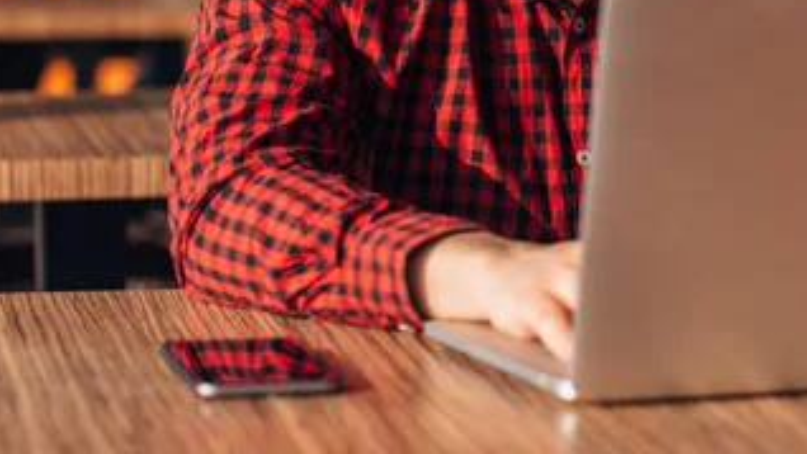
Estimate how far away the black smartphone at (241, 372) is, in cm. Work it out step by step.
Opposite edges: (172, 371), (334, 366)
Real span across the line of sight ≈ 11.1 cm
Span in pixels = sqrt((334 - 172)^2 + (371 - 366)^2) = 162 px
Focal length ≈ 2350 px
Distance = focal length * real span / span in pixels = 2350 * 11.1 / 162 = 161.0 cm
